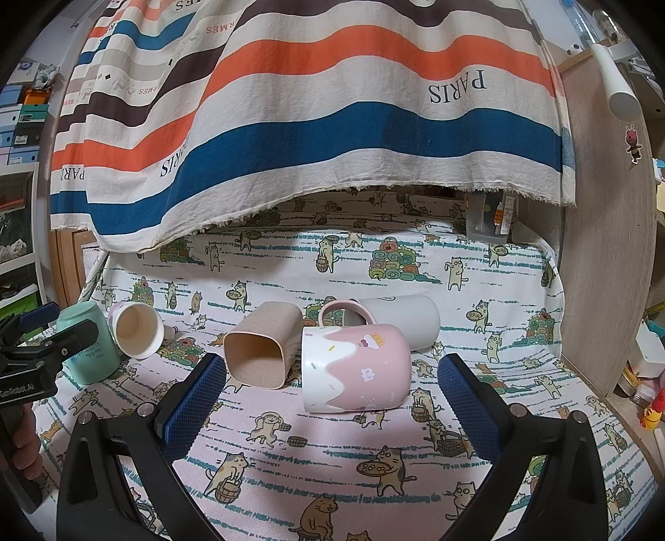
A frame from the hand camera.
The depth of the beige square cup at (262, 350) is 306 mm.
Straight-line distance, the grey cup at (412, 325) to the beige square cup at (262, 350): 188 mm.
The grey cup at (412, 325) appears at a camera distance of 298 mm.
The distance from the camera to the white paper cup at (135, 329) exceeds that to the spot at pixel (432, 448) by 112 mm.
The picture puts the spot at pixel (374, 246) at a depth of 366 mm.
The camera sees the spot at pixel (264, 311) at a depth of 302 mm.
The estimated depth of the spot at pixel (471, 351) from the camera is 347 mm.
When the spot at pixel (365, 308) and the spot at pixel (211, 414) are compared by camera distance, the farther is the spot at pixel (365, 308).
